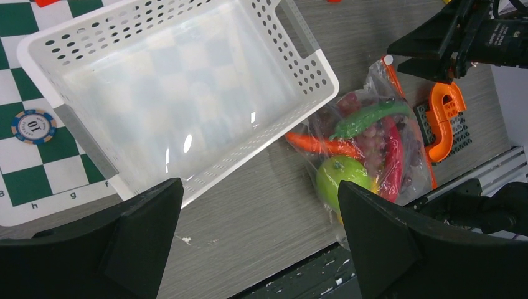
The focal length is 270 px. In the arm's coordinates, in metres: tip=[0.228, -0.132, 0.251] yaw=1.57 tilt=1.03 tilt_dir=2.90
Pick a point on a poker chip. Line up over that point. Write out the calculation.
Poker chip: at (33, 124)
Where the gripper would land: (206, 182)
Offset right in the picture ≈ -0.184 m
Offset up in the picture ≈ 0.063 m
Picture right, in the arm's axes = (cos(yaw), sin(yaw)) = (cos(1.57), sin(1.57)) = (0.001, 1.000)
Picture up, in the arm's axes = (-sin(yaw), cos(yaw)) = (-1.000, 0.001)
Move = offset right × picture right + offset up × picture up = -0.184 × (0.001, 1.000) + 0.063 × (-1.000, 0.001) = (-0.063, -0.184) m
New position = tip + move = (0.228, -0.132) + (-0.063, -0.184) = (0.165, -0.316) m
Length of the move = √((-0.063)² + (-0.184)²) = 0.194 m
Lined up already (within 0.02 m)? 0.194 ≥ 0.02, so no
